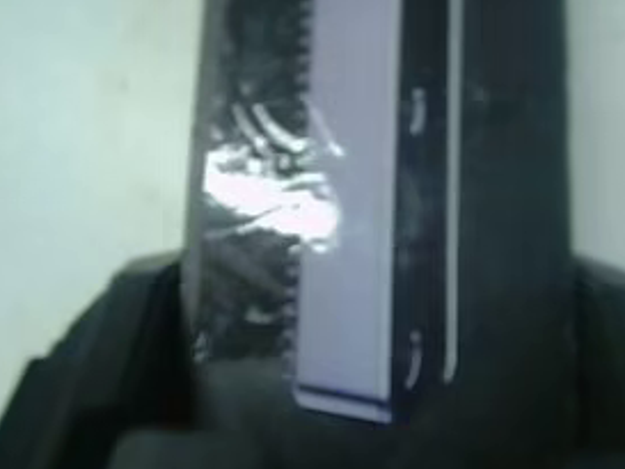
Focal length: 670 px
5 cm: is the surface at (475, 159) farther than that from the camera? Yes
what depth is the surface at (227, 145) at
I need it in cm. 10.1 cm
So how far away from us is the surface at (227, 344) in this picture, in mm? 94 mm
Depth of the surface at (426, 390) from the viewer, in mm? 87 mm
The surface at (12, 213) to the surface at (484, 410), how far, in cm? 8.5 cm
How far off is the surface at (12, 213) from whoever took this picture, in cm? 12.0 cm
